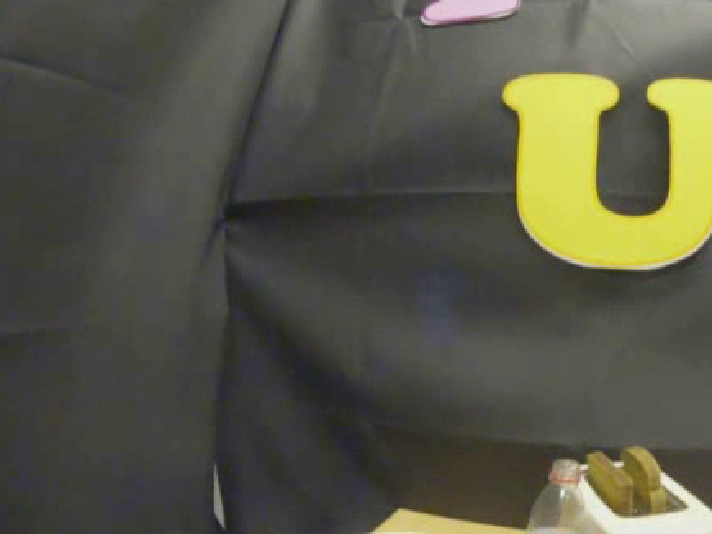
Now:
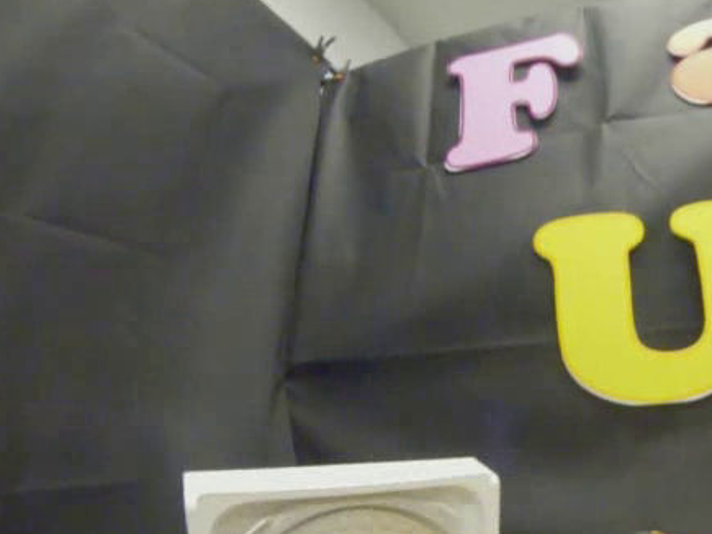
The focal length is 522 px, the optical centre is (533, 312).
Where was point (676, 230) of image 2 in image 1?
[652, 100]
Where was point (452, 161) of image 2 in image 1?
[429, 15]
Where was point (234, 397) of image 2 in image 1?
[170, 238]
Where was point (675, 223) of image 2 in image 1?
[652, 94]
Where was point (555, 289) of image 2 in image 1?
[519, 139]
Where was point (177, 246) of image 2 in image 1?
[133, 83]
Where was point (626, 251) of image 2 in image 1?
[597, 112]
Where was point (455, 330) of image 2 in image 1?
[408, 180]
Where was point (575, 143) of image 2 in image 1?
[559, 10]
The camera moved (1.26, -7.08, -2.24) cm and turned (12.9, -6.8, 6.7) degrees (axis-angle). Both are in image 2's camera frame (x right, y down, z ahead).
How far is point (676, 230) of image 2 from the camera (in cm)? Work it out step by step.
In image 1: (652, 100)
Lens distortion: too large to triangulate
Estimated depth ≈ 80.1 cm
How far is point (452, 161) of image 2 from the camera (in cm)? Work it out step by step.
In image 1: (429, 15)
Lens distortion: too large to triangulate
Estimated depth ≈ 100.8 cm
